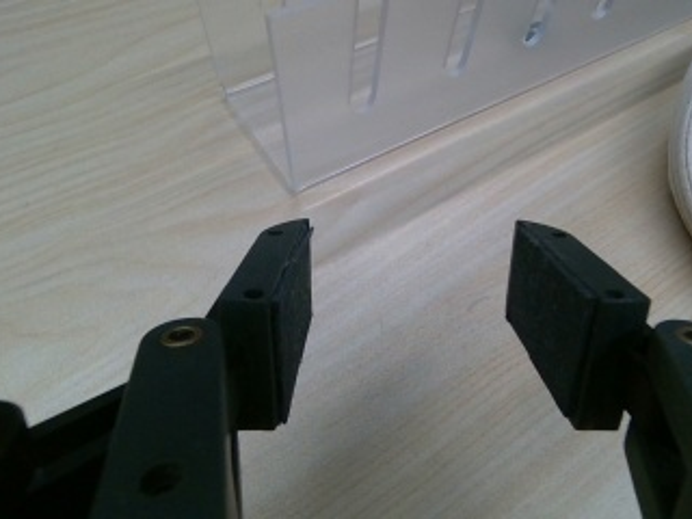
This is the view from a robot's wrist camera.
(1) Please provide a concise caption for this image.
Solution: Open gripper before a transparent slotted holder
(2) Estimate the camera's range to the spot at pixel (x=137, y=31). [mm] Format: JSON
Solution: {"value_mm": 225}
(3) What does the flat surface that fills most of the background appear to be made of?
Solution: It appears to be made of light-coloured wood or a wood-grain laminate.
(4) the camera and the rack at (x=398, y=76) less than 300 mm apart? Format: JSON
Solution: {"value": true}
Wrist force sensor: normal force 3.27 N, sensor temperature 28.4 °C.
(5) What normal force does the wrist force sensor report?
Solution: The wrist force sensor reports a normal force of 3.27 N.
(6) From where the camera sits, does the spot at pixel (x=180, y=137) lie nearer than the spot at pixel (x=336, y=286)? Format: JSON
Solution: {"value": false}
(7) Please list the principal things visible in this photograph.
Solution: Black gripper jaws, clear slotted rack, pale rounded object, tabletop
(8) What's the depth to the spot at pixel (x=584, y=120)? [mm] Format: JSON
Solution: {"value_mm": 193}
